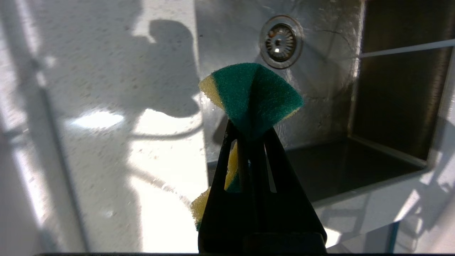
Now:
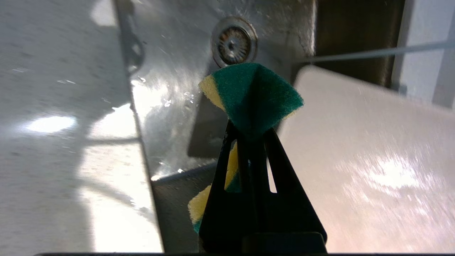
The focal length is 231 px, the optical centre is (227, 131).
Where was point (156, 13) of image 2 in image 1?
[213, 10]
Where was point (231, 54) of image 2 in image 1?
[277, 50]
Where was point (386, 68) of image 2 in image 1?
[442, 66]
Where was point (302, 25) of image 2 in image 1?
[349, 24]
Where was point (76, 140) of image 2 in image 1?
[154, 106]
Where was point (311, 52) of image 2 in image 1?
[357, 51]
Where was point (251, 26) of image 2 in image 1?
[298, 24]
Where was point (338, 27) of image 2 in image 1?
[388, 25]
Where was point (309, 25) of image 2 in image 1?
[357, 25]
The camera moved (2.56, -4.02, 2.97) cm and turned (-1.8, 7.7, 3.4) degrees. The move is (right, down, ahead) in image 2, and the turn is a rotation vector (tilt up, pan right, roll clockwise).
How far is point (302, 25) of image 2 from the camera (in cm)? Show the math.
Match in image 1: (349, 24)
Lens distortion: small
With the camera's turn undone = (349, 24) rotated by (1.8, -7.7, -3.4) degrees = (307, 16)
Shift in y = 16 − 25 = -9 px, too small to triangulate
Estimated depth ≈ 60.9 cm
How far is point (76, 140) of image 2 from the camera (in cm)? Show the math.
Match in image 1: (154, 106)
Lens distortion: small
With the camera's turn undone = (154, 106) rotated by (1.8, -7.7, -3.4) degrees = (116, 103)
Shift in x = 116 − 76 = 40 px
Pixels from centre = 116 − 227 = -111 px
Depth = (focal length × move right − pixels from centre × move ahead) / shift = (231 × 2.56 − (-111) × 2.97) / 40 = (591.36 − (-329.67)) / 40 = 921.03 / 40 = 23.0 cm
